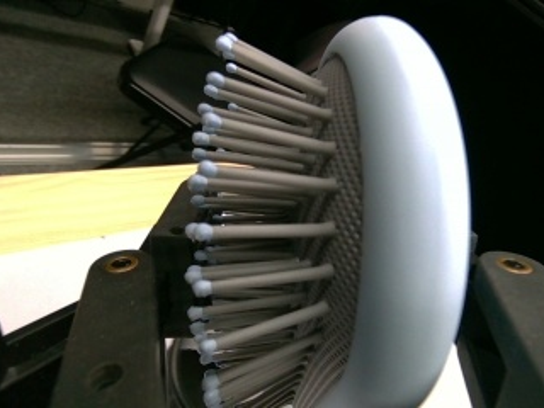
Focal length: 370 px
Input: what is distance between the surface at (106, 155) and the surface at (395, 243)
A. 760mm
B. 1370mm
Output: B
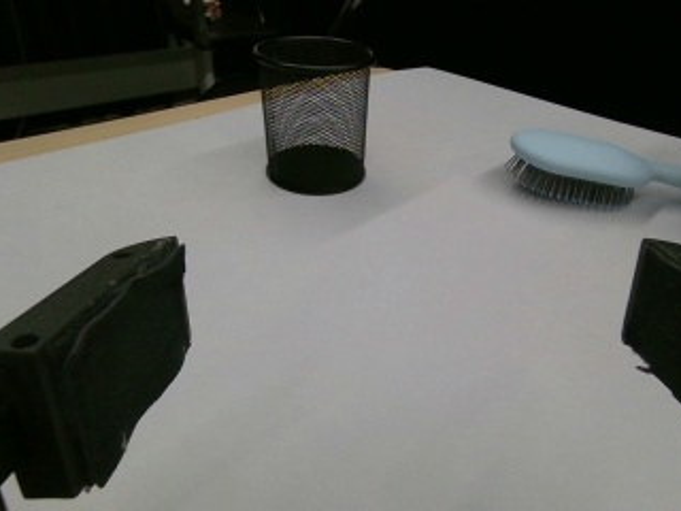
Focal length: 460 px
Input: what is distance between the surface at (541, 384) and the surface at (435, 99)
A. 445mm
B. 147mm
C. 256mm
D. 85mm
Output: A
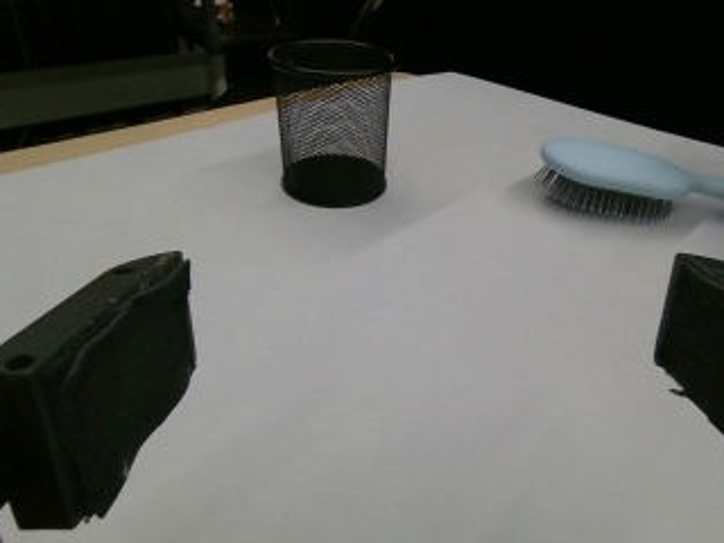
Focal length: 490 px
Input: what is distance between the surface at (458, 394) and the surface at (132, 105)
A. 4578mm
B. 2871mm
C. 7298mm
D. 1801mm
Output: D
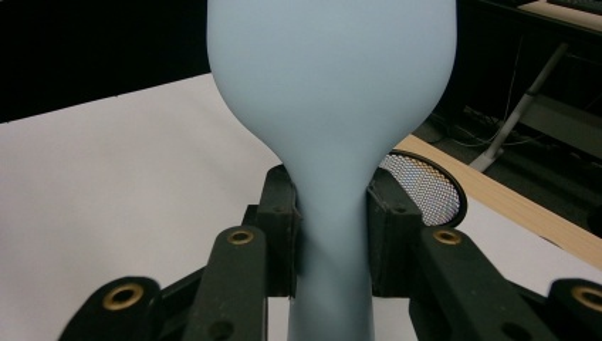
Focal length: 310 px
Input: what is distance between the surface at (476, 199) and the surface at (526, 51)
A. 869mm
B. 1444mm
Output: B
